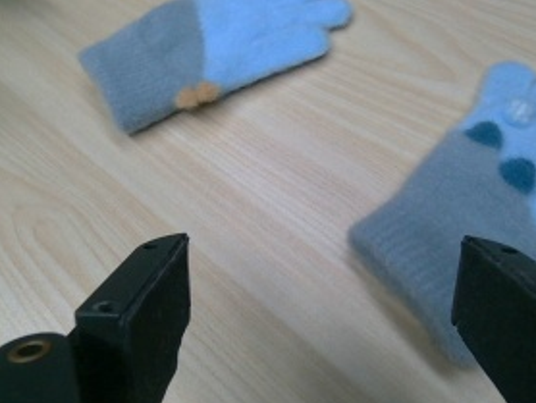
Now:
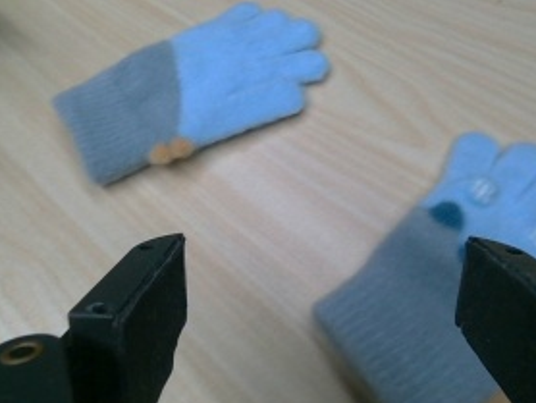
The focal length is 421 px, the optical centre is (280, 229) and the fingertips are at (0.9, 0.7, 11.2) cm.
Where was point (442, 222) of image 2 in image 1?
[481, 142]
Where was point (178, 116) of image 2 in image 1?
[203, 63]
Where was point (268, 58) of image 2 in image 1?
[290, 6]
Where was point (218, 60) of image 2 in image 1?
[240, 10]
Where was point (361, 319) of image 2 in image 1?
[401, 235]
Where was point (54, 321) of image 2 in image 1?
[86, 262]
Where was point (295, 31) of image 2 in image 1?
out of view
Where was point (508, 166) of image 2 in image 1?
out of view
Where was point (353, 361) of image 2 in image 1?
[394, 276]
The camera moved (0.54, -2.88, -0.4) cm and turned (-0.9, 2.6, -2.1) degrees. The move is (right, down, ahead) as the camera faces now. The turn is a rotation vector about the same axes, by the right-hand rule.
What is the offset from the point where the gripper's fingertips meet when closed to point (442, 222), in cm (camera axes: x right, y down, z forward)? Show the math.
In image 1: (481, 142)
Lens distortion: small
Without the rotation = (481, 142) rotated by (0.9, -2.6, 2.1) degrees = (462, 144)
Parallax in y = 144 - 222 = -78 px
Pixels from centre = 144 - 229 = -85 px
Depth = (focal length * move down - pixels from centre * move ahead) / parallax = (421 * (-2.88) - (-85) * (-0.4)) / (-78) = (-1212.48 - 34) / (-78) = -1246.48 / (-78) = 16.0 cm
Right of the camera = (x - centre x) * depth / focal length = (442 - 280) * 16.0 / 421 = 6.2 cm
Down from the camera = (y - centre y) * depth / focal length = (222 - 229) * 16.0 / 421 = -0.3 cm
From the fingertips = (right, down, depth) - fingertips = (6.2, -0.3, 16.0) - (0.9, 0.7, 11.2) = (5.3, -1.0, 4.8) cm
If I closed now, would that point be between the fingertips? no
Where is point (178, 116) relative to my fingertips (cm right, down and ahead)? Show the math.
In image 1: (203, 63)
Lens distortion: small
Without the rotation = (203, 63) rotated by (0.9, -2.6, 2.1) degrees = (189, 51)
Parallax in y = 51 - 116 = -65 px
Pixels from centre = 51 - 229 = -178 px
Depth = (focal length * move down - pixels from centre * move ahead) / parallax = (421 * (-2.88) - (-178) * (-0.4)) / (-65) = (-1212.48 - 71.2) / (-65) = -1283.68 / (-65) = 19.7 cm
Right of the camera = (x - centre x) * depth / focal length = (178 - 280) * 19.7 / 421 = -4.8 cm
Down from the camera = (y - centre y) * depth / focal length = (116 - 229) * 19.7 / 421 = -5.3 cm
From the fingertips = (right, down, depth) - fingertips = (-4.8, -5.3, 19.7) - (0.9, 0.7, 11.2) = (-5.7, -6.0, 8.5) cm
If I closed now, would that point be between the fingertips? no
